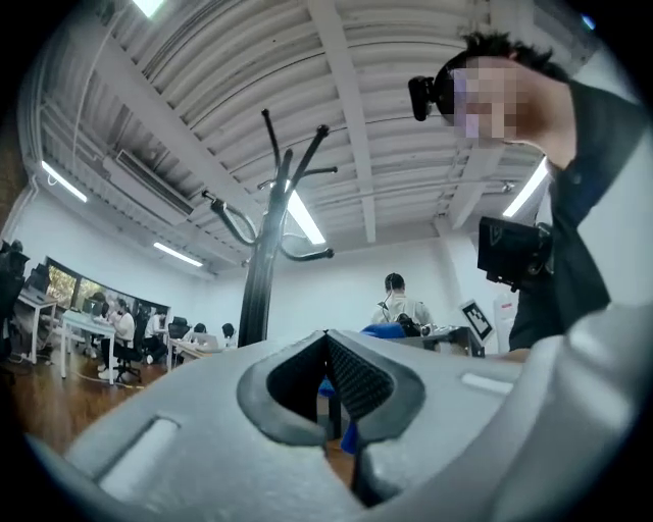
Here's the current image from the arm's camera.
the point at (436, 200) depth (from camera): 2.68 m
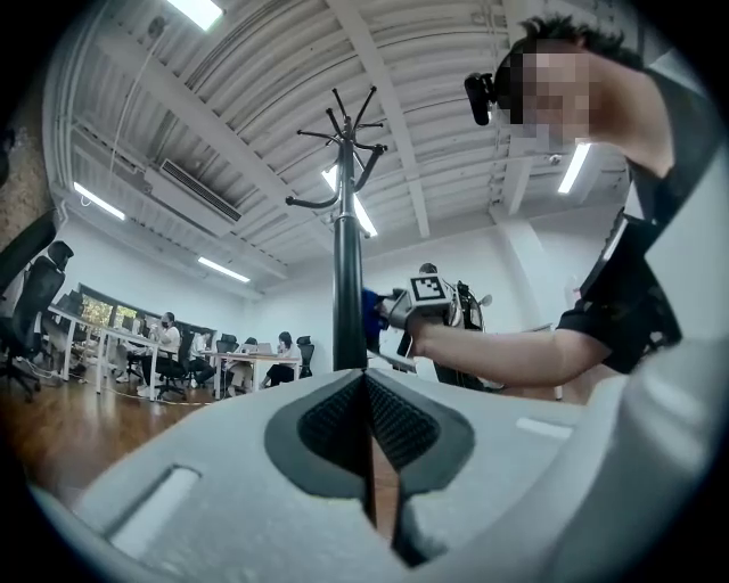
the point at (417, 196) depth (from camera): 2.30 m
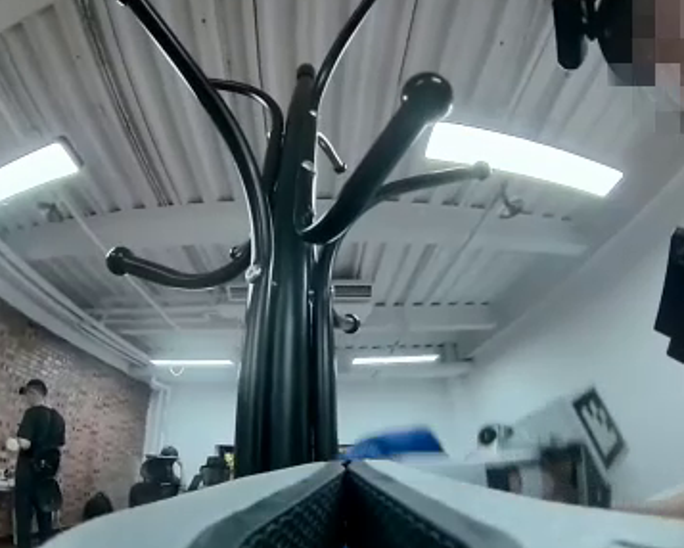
the point at (240, 215) depth (from camera): 2.17 m
